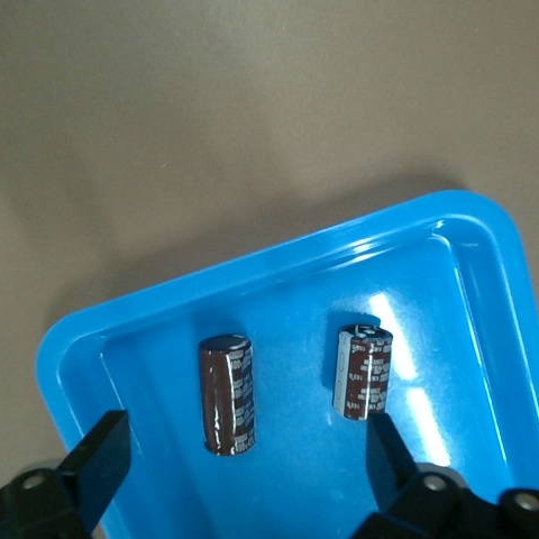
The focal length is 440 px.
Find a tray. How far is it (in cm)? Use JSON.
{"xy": [430, 268], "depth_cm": 24.5}
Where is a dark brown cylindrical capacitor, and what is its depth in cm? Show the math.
Position in the image: (225, 354)
Opposite edges: (224, 335), (229, 455)
Size in the image = √((229 - 224)² + (455 - 335)²) = 120 px
Physical size ≈ 6.6 cm
Distance from the camera = focal length × physical size / size in the image = 440 × 6.6 / 120 = 24.2 cm
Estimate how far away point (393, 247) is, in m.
0.242
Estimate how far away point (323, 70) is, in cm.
23.1
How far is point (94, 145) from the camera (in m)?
0.240
